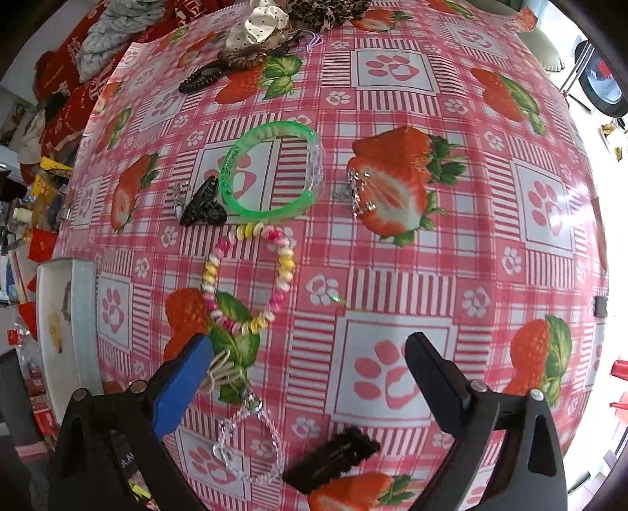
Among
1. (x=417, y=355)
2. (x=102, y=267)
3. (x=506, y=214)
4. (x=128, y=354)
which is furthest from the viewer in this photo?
(x=102, y=267)

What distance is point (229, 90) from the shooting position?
18.4 cm

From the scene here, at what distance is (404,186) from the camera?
14.0cm

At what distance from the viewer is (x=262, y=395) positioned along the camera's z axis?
0.476 feet

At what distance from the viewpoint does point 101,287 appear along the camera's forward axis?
192 millimetres

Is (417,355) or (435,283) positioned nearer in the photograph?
(417,355)

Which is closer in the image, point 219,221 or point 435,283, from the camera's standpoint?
point 435,283

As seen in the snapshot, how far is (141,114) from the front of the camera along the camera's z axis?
217 millimetres

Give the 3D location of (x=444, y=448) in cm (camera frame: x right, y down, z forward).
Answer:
(9.6, 12.6, 11.3)

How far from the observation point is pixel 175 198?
177mm

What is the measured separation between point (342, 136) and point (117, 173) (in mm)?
262

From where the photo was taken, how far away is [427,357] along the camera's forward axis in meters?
0.09

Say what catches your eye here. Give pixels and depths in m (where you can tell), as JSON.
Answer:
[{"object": "beaded bracelet", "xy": [248, 275]}, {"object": "fuzzy black clip", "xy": [332, 458], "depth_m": 0.124}]

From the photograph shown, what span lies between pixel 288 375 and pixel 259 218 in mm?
101

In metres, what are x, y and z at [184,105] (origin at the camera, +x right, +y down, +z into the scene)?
(-0.135, -0.178, 0.195)

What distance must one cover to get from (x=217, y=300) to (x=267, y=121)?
145mm

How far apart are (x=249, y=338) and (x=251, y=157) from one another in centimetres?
13.1

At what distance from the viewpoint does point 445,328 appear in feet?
0.41
